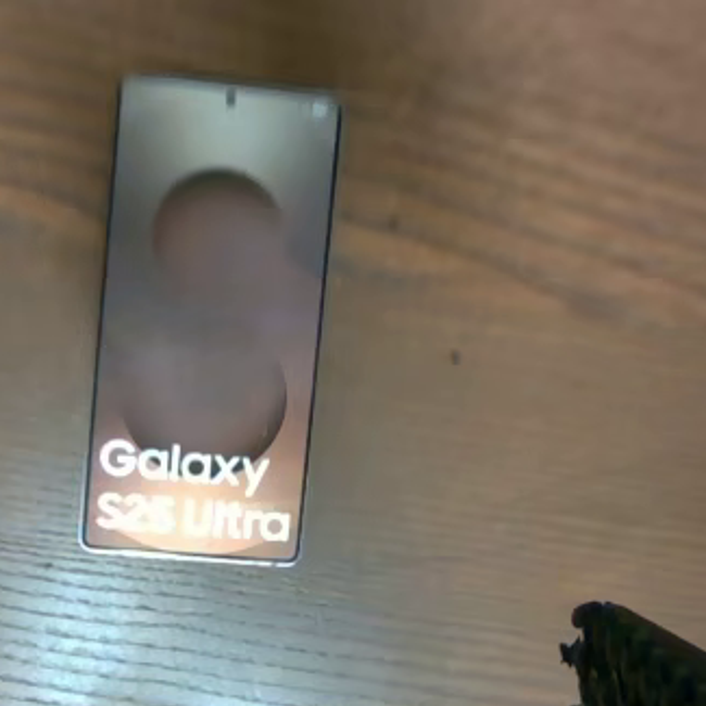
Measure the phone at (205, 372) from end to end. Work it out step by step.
Actual size ≈ 16.2 cm
Edges: (189, 557), (232, 85)
Size in the image = √((232 − 189)² + (557 − 85)²) = 474 px
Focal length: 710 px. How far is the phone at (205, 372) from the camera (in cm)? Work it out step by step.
Distance = focal length × actual size / size in the image = 710 × 16.2 / 474 = 24.3 cm
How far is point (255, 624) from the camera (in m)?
0.26
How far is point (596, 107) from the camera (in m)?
0.26
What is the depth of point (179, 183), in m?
0.24
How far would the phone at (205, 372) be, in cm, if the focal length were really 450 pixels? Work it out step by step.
Distance = focal length × actual size / size in the image = 450 × 16.2 / 474 = 15.4 cm
